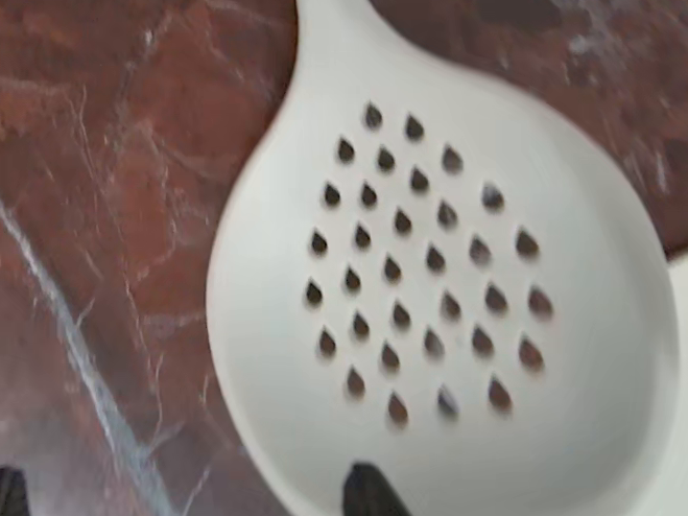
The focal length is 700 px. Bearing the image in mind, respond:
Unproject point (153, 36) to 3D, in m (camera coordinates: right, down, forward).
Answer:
(-0.052, -0.057, 0.183)

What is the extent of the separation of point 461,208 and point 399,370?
43 millimetres

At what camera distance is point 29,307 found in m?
0.190

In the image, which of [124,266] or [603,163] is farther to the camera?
[124,266]

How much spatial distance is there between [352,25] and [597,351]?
0.091m

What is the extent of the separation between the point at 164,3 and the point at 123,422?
0.113 m

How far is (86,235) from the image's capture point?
190mm

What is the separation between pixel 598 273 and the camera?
173 millimetres

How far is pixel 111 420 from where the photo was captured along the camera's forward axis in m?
0.204

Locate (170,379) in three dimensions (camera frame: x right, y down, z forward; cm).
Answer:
(-5.1, 3.2, 20.7)

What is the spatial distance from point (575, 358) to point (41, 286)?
134 mm

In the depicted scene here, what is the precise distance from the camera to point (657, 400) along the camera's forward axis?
0.542 ft

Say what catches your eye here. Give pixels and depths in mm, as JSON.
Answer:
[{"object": "cream skimmer", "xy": [429, 311], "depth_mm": 197}]

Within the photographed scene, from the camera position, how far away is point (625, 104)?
0.231 meters

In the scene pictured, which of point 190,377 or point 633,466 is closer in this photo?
point 633,466

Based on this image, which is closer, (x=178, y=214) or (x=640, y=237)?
(x=640, y=237)

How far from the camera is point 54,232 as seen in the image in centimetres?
18.7

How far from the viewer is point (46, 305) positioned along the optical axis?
0.626 feet
